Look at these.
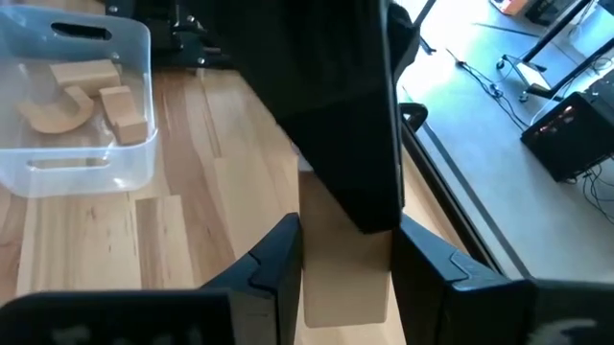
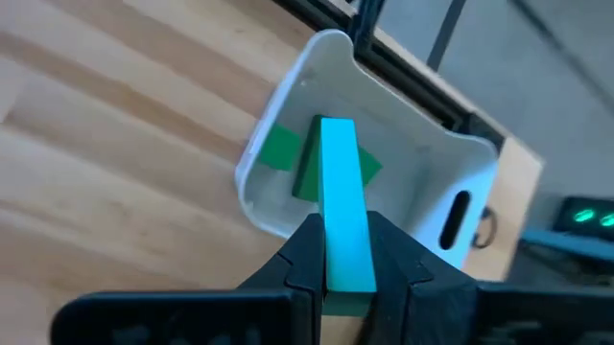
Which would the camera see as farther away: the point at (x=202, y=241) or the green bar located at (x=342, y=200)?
The point at (x=202, y=241) lies farther out.
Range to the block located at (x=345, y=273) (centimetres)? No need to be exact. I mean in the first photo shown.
Maybe 10 cm.
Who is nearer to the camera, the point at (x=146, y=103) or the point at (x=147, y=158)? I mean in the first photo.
Closer: the point at (x=147, y=158)
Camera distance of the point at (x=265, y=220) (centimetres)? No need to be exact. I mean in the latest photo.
Around 28 cm.
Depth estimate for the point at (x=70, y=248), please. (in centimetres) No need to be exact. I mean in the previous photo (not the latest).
Roughly 28 cm.
